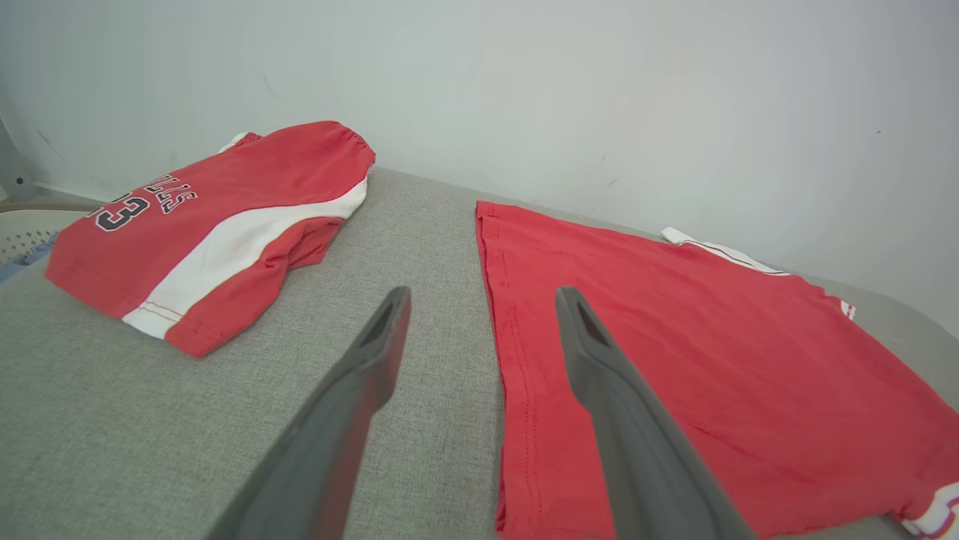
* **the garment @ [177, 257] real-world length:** 251 millimeters
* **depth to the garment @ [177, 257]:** 226 millimeters
